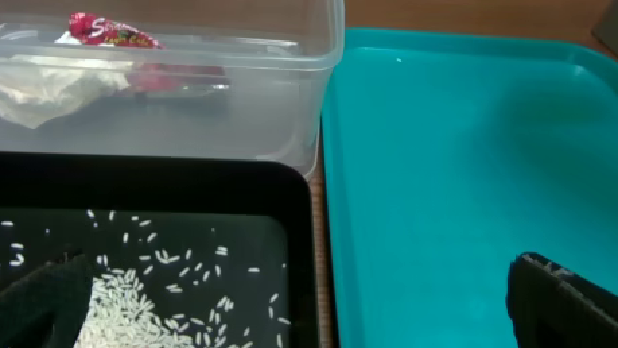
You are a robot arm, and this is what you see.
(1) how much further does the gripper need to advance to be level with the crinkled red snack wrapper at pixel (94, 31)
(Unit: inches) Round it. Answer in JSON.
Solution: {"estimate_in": 10}
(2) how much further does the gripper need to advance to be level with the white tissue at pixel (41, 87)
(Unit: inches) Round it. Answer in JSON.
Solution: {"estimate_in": 7}
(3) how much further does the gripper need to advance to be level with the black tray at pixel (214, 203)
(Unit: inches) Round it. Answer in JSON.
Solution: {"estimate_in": 6}
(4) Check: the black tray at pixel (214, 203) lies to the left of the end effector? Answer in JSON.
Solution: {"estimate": true}
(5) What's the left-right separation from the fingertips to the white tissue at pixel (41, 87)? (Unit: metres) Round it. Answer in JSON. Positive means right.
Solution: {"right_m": -0.16}
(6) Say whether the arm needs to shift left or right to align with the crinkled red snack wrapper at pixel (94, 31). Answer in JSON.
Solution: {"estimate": "left"}
